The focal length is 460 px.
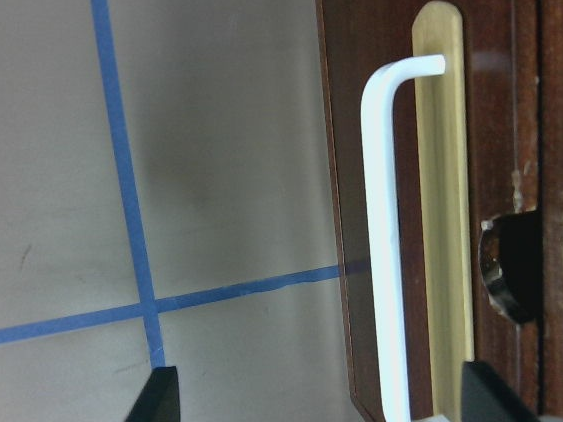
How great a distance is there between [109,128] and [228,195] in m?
0.090

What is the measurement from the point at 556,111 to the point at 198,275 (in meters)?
0.249

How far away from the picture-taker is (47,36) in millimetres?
283

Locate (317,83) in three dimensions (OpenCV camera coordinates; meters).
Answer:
(0.026, -0.092, 0.333)

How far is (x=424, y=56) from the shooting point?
0.175m

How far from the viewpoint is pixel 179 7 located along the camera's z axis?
30.1 centimetres

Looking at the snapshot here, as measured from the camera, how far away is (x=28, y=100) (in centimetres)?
28.5

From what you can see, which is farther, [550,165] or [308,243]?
[308,243]

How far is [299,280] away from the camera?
0.353 meters

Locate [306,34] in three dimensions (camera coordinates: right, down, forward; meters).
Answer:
(0.018, -0.124, 0.326)

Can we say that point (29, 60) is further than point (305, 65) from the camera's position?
No

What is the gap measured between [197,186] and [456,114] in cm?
19.4

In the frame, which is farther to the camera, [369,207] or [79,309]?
[79,309]

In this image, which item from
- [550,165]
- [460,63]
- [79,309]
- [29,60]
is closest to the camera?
[550,165]

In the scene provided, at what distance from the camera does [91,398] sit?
0.325m

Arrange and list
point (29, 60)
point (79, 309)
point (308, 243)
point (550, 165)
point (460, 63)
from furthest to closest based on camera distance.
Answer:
point (308, 243) > point (79, 309) > point (29, 60) > point (460, 63) > point (550, 165)

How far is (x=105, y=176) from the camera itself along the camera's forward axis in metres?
0.305

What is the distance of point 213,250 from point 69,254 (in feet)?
0.311

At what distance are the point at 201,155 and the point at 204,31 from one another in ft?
0.269

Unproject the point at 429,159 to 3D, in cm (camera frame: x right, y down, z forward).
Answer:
(6.2, -2.1, 19.3)

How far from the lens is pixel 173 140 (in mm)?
313

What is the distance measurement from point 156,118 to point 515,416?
26.4 centimetres

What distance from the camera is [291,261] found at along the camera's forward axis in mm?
349
